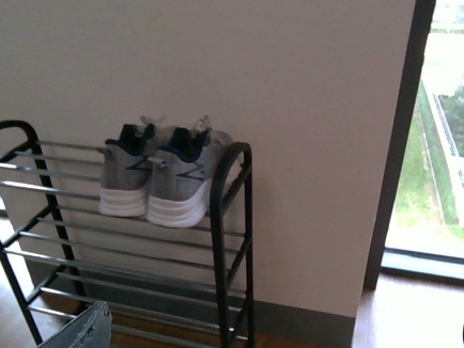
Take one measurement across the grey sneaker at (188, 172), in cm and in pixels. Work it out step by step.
Real size ≈ 8.8 cm
Edge pixels: (150, 158), (211, 181)
Apparent size = √((211 - 150)² + (181 - 158)²) = 65 px
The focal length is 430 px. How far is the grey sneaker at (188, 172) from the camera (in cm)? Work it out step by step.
Depth = focal length · real size / apparent size = 430 · 8.8 / 65 = 58.2 cm
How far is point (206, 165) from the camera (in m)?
0.59
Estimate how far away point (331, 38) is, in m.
0.57
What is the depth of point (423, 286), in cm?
117.9
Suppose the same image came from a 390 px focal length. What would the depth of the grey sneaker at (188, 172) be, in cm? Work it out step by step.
Depth = focal length · real size / apparent size = 390 · 8.8 / 65 = 52.8 cm
